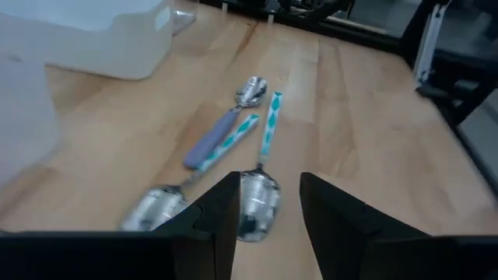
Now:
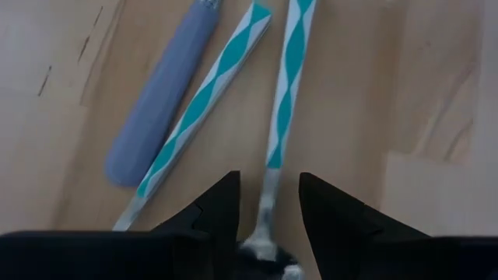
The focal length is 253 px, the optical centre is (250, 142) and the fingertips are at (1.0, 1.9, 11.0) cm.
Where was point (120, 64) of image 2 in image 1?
[193, 129]
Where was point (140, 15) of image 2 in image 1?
[203, 115]
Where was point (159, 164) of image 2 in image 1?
[210, 159]
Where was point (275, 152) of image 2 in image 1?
[264, 148]
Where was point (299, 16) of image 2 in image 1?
[273, 111]
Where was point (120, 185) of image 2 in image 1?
[188, 168]
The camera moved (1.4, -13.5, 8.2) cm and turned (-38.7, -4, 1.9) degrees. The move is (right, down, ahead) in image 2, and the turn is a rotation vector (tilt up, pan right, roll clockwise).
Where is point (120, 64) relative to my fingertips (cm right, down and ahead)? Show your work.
Same point in image 1: (193, 129)
Lens distortion: small
Without the rotation = (193, 129) rotated by (38.7, 4, -1.9) degrees = (192, -78)
Disparity in y = -78 - 64 = -142 px
Pixels from centre = -78 - 142 = -220 px
Depth = (focal length * move down - pixels from centre * move ahead) / disparity = (253 * (-13.5) - (-220) * 8.2) / (-142) = (-3415.5 - (-1804)) / (-142) = -1611.5 / (-142) = 11.3 cm
Right of the camera = (x - centre x) * depth / focal length = (120 - 250) * 11.3 / 253 = -5.8 cm
Down from the camera = (y - centre y) * depth / focal length = (64 - 142) * 11.3 / 253 = -3.5 cm
Offset = (right, down, depth) - fingertips = (-5.8, -3.5, 11.3) - (1.0, 1.9, 11.0) = (-6.8, -5.4, 0.3) cm
Is that point where the fingertips would close? no
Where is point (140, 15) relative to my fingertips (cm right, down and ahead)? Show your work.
Same point in image 1: (203, 115)
Lens distortion: small
Without the rotation = (203, 115) rotated by (38.7, 4, -1.9) degrees = (202, -105)
Disparity in y = -105 - 15 = -120 px
Pixels from centre = -105 - 142 = -247 px
Depth = (focal length * move down - pixels from centre * move ahead) / disparity = (253 * (-13.5) - (-247) * 8.2) / (-120) = (-3415.5 - (-2025.4)) / (-120) = -1390.1 / (-120) = 11.6 cm
Right of the camera = (x - centre x) * depth / focal length = (140 - 250) * 11.6 / 253 = -5.0 cm
Down from the camera = (y - centre y) * depth / focal length = (15 - 142) * 11.6 / 253 = -5.8 cm
Offset = (right, down, depth) - fingertips = (-5.0, -5.8, 11.6) - (1.0, 1.9, 11.0) = (-6.0, -7.7, 0.6) cm
Is that point where the fingertips would close? no
